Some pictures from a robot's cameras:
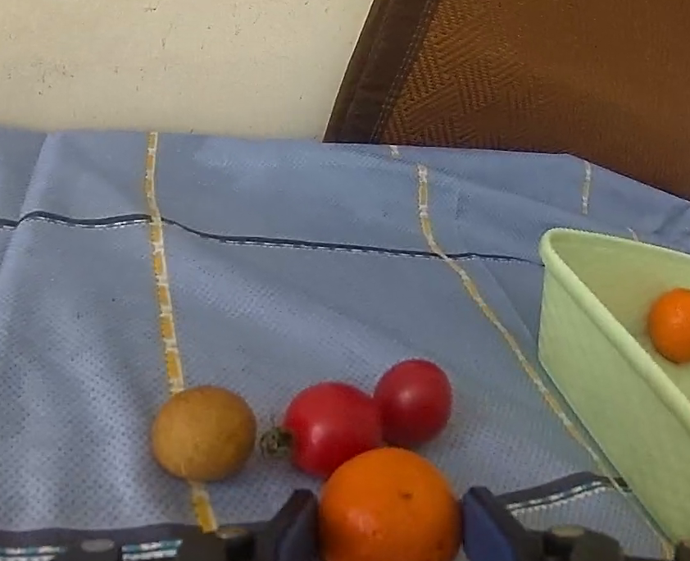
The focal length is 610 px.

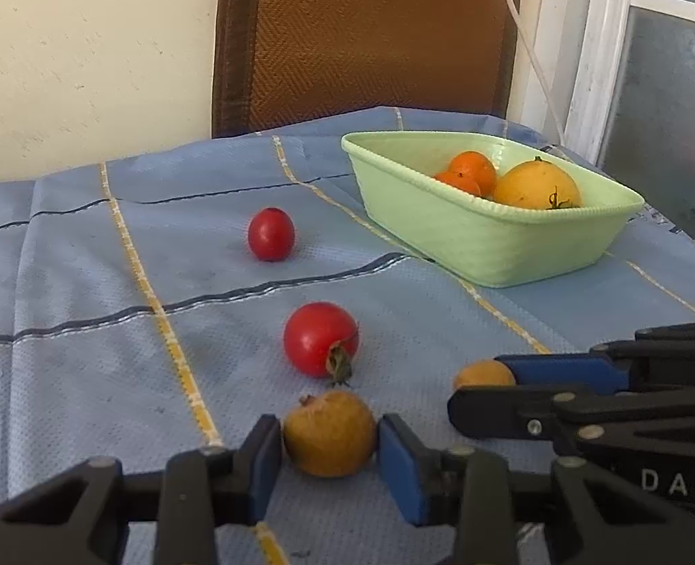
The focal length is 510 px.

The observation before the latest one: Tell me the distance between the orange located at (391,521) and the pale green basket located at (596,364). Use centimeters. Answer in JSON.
{"answer_cm": 12.9}
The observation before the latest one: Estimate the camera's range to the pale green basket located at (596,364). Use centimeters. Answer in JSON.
{"answer_cm": 22.3}
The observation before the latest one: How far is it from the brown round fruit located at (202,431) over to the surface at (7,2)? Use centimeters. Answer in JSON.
{"answer_cm": 28.0}
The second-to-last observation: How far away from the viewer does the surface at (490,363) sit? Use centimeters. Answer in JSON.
{"answer_cm": 25.7}
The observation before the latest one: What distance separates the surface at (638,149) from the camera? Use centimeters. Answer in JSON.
{"answer_cm": 44.9}
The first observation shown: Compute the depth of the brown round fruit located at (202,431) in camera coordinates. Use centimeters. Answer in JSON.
{"answer_cm": 15.7}
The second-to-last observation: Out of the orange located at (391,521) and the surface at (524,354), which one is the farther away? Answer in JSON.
{"answer": "surface at (524,354)"}
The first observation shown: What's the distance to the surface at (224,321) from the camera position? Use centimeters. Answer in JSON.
{"answer_cm": 23.0}
